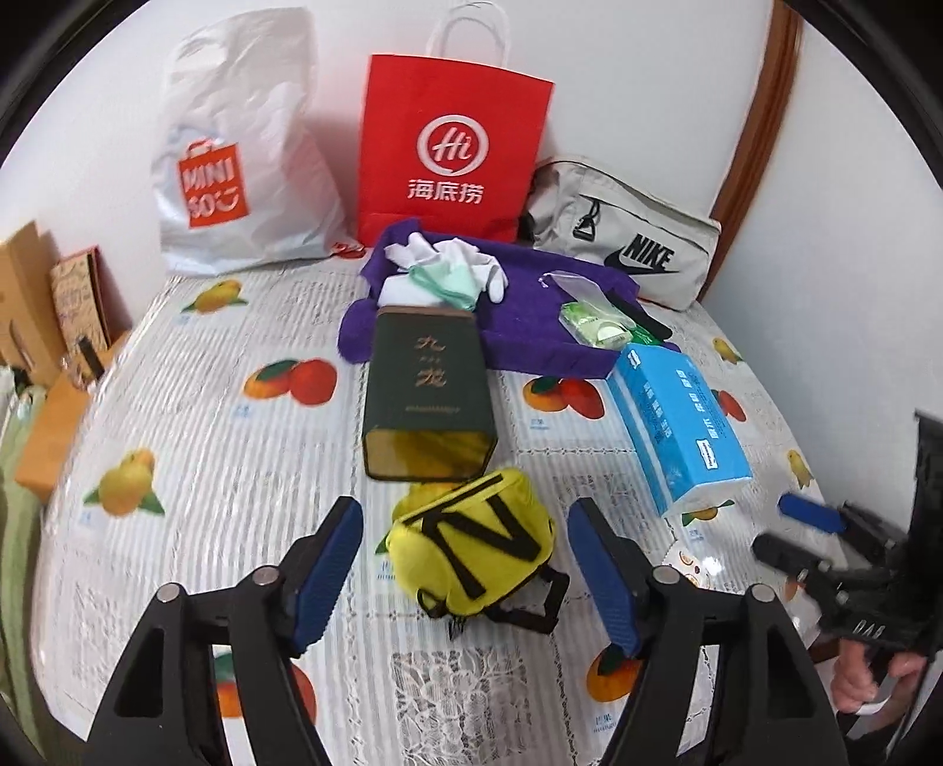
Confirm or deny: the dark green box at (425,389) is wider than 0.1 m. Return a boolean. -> false
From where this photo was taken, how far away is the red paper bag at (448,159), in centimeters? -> 37.6 cm
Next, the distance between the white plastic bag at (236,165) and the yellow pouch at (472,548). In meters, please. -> 0.408 m
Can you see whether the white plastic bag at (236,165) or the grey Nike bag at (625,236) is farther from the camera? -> the grey Nike bag
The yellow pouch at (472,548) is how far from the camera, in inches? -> 8.0 in
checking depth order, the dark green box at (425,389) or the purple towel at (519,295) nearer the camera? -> the dark green box
